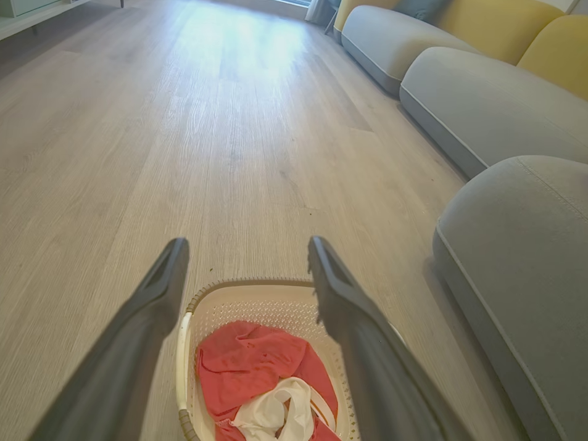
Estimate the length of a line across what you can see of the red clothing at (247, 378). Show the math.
True span ≈ 19.2 cm
Opposite edges: (202, 391), (319, 359)
Apparent span = √((319 − 202)² + (391 − 359)²) = 121 px
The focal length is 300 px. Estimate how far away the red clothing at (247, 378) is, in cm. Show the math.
Depth = focal length × true span ÷ apparent span = 300 × 19.2 ÷ 121 = 47.6 cm
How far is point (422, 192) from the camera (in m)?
1.08
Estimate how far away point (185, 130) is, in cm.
107.9
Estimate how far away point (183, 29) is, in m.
2.10
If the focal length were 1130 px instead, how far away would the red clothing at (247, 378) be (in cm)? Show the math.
Depth = focal length × true span ÷ apparent span = 1130 × 19.2 ÷ 121 = 179.3 cm
